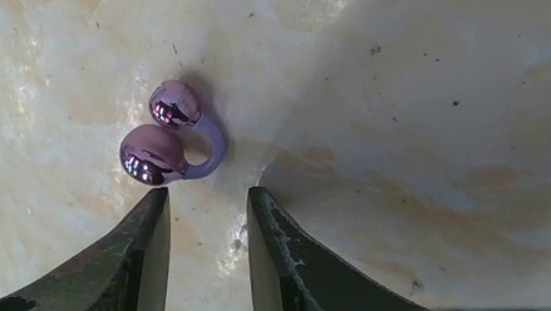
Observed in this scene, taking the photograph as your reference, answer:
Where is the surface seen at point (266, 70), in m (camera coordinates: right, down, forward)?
(-0.002, -0.020, 0.129)

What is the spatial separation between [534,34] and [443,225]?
0.049m

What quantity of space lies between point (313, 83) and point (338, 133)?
1.4 cm

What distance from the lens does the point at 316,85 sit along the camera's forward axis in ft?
0.412

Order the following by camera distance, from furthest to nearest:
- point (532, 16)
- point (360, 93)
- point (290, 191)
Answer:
1. point (290, 191)
2. point (360, 93)
3. point (532, 16)

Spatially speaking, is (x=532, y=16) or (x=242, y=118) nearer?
(x=532, y=16)

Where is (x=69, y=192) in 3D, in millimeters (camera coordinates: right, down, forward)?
(-76, 14, 194)

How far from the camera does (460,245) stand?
0.131 metres

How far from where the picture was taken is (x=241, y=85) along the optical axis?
13.5cm

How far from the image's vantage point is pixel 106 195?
0.606 feet

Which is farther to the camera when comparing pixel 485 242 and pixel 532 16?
pixel 485 242

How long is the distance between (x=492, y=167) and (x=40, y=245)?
0.184 m

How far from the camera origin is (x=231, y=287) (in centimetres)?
17.9

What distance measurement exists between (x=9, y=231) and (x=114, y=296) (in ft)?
0.599

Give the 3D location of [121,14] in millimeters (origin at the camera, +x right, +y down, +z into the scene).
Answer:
(-41, -38, 140)

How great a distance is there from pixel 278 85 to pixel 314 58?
13mm

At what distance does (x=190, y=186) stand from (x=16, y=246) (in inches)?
4.74

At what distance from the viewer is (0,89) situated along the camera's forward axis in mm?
182

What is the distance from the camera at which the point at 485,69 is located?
108mm

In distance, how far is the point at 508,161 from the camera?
0.378ft

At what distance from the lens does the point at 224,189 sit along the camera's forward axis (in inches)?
6.18

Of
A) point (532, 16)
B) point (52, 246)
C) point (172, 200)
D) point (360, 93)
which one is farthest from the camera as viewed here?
point (52, 246)
